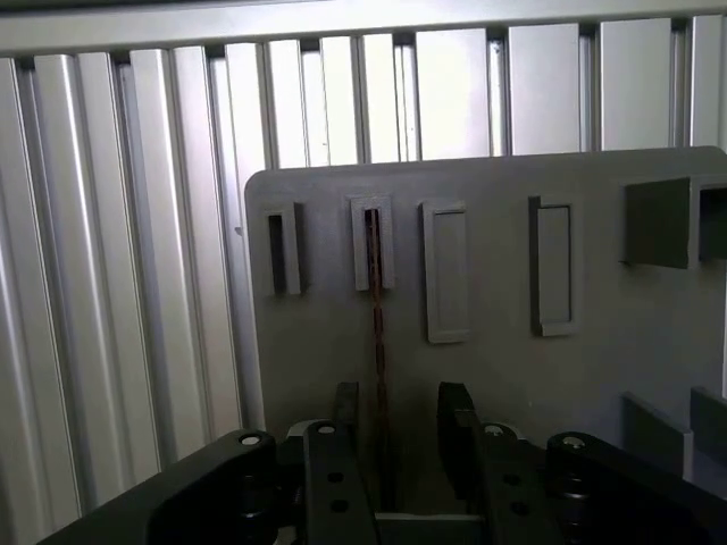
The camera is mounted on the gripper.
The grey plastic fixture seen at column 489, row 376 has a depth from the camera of 0.20m.
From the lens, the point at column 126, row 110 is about 0.19m away.
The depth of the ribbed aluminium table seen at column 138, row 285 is 0.20m.
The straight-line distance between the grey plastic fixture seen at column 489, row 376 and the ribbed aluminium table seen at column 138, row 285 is 0.16m.
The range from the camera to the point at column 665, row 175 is 0.19m.
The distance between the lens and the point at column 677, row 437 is 0.17m.
